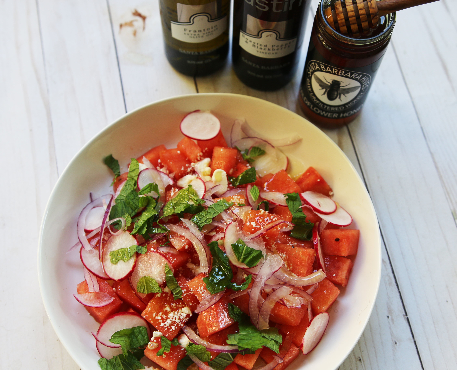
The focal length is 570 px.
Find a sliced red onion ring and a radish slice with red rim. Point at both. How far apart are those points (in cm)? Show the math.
Sliced red onion ring: pixel (260, 282), depth ≈ 45.1 cm
Radish slice with red rim: pixel (119, 325), depth ≈ 45.9 cm
Offset in the image plane ≈ 12.0 cm
Depth offset = 45.9 - 45.1 = 0.8 cm
Straight-line distance = √(offset in the image plane² + depth offset²) = √(12.0² + 0.8²) = 12.0 cm
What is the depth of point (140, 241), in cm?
48.6
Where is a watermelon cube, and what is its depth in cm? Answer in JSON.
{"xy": [167, 314], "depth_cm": 45.3}
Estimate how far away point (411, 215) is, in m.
0.553
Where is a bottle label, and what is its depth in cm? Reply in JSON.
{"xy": [334, 87], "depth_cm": 50.8}
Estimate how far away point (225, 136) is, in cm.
55.3
